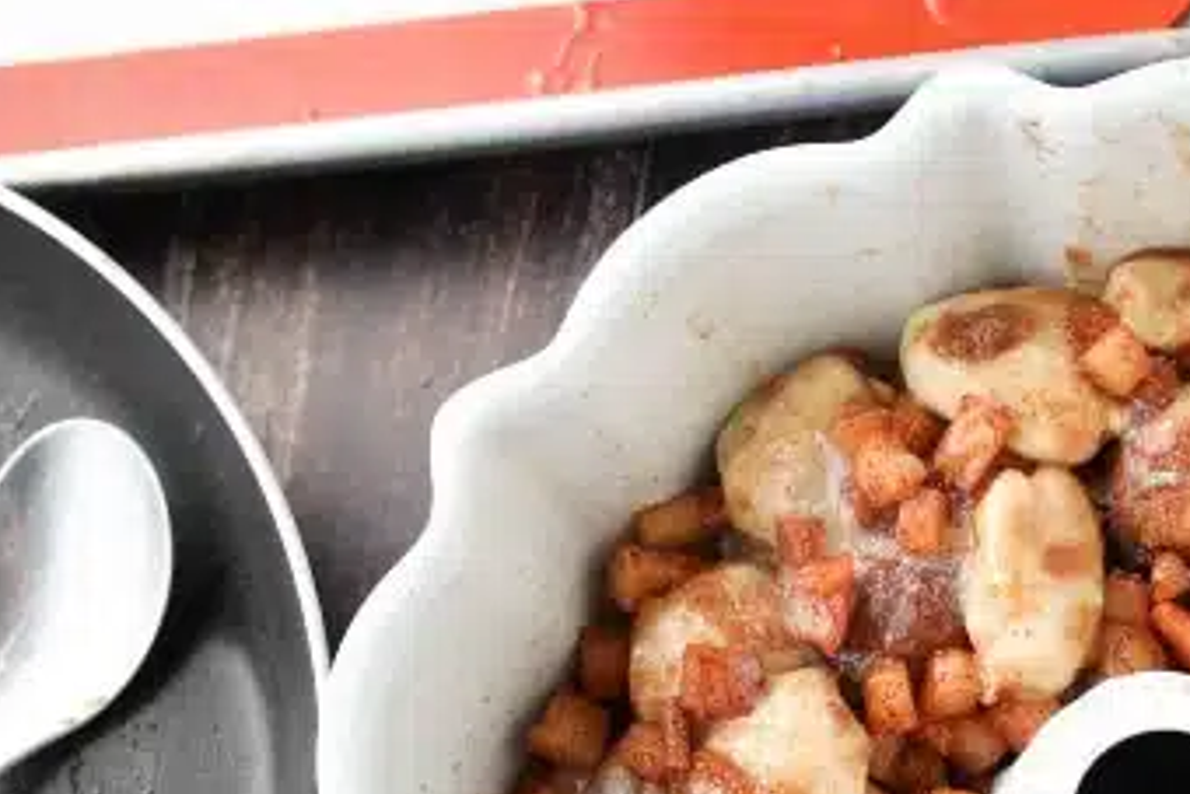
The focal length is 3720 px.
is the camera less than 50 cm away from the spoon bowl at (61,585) No.
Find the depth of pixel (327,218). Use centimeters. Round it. Approximately 66 cm.
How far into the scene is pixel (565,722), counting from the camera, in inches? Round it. Depth: 23 in.
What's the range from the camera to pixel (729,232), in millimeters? The camera is 562 mm from pixel (729,232).
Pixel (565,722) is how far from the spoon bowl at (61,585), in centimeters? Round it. 10 cm
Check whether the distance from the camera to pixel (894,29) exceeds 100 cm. No.
